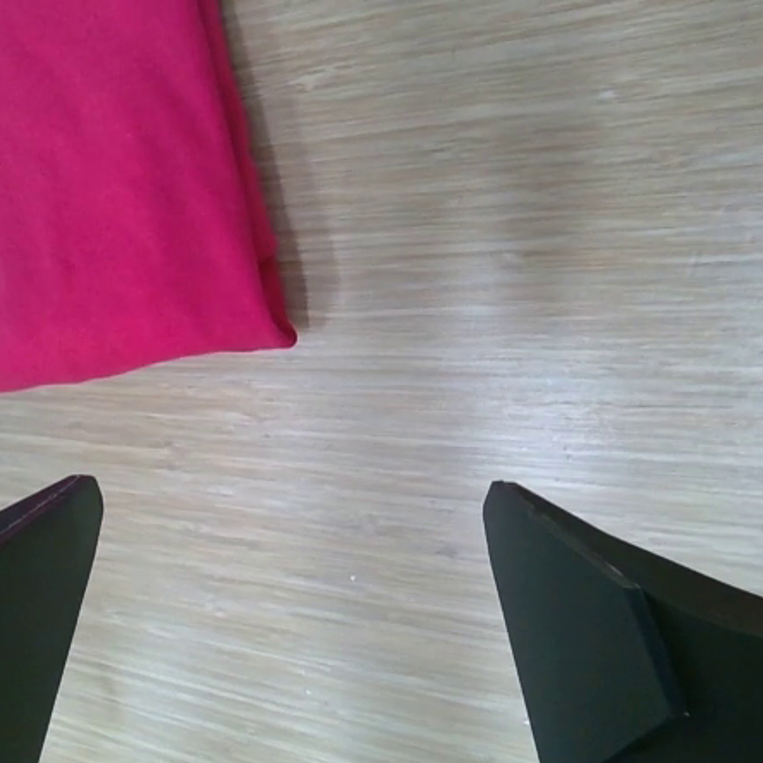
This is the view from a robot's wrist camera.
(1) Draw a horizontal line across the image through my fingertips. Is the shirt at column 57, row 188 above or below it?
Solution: In the image, the shirt at column 57, row 188 is above the fingertips.
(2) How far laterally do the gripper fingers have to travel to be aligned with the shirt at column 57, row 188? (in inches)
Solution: Best guess: 4.0 inches left.
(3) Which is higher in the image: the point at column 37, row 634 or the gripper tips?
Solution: The gripper tips are higher in the image.
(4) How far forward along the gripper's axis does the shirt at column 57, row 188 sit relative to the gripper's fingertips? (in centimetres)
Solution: That'd be 17.3 centimetres.
